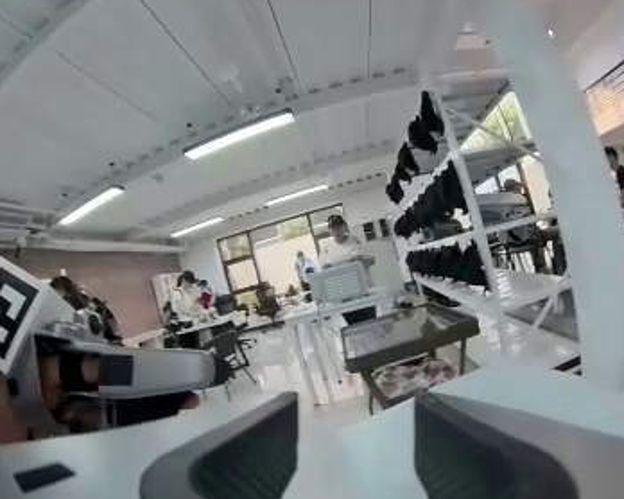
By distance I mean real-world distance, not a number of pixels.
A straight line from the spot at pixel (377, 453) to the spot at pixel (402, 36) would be three hundred one centimetres long.
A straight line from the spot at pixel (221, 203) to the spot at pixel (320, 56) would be three hundred nineteen centimetres long.
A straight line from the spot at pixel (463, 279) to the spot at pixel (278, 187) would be three hundred eighty-four centimetres long.
